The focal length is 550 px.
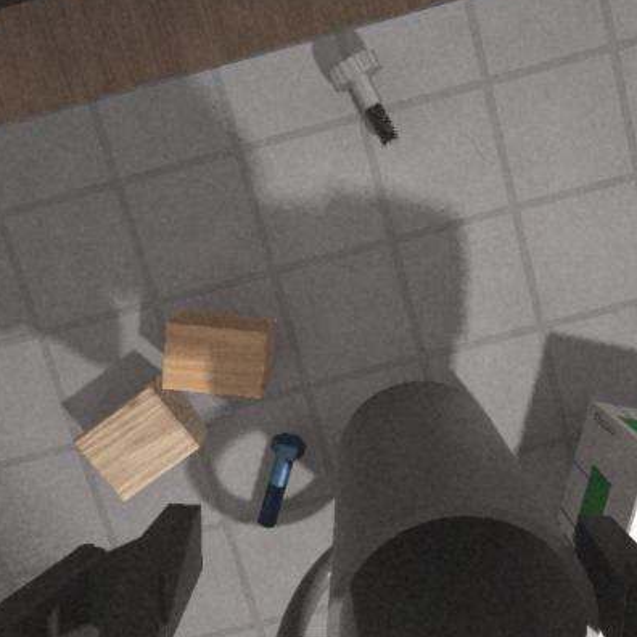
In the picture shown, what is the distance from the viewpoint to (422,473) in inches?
6.15

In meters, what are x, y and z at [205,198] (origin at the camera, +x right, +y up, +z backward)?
(-0.045, 0.048, -0.221)

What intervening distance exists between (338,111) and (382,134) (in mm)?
23

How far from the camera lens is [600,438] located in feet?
0.701

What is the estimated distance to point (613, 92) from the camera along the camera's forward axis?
0.661ft

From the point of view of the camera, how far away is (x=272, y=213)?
220 millimetres

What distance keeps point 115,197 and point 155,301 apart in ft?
0.146

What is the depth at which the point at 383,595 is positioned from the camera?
0.198m

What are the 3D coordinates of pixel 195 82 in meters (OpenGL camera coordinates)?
(-0.047, 0.091, -0.211)

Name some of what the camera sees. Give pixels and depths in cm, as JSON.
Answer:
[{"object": "bolt", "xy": [280, 475], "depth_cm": 23.2}, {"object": "block", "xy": [219, 353], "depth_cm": 20.8}, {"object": "mug", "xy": [441, 562], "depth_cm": 22.1}]

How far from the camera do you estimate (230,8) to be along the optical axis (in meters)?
0.765

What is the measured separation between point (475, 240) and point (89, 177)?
0.155 meters

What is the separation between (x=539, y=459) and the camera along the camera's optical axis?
0.234m

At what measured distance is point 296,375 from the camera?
23.4 cm

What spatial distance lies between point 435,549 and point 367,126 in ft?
0.562
